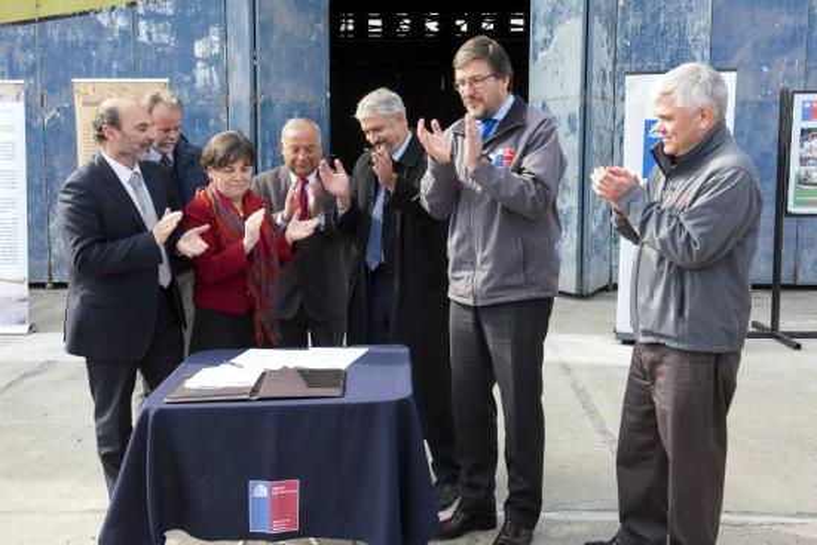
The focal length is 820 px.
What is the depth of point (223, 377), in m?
2.38
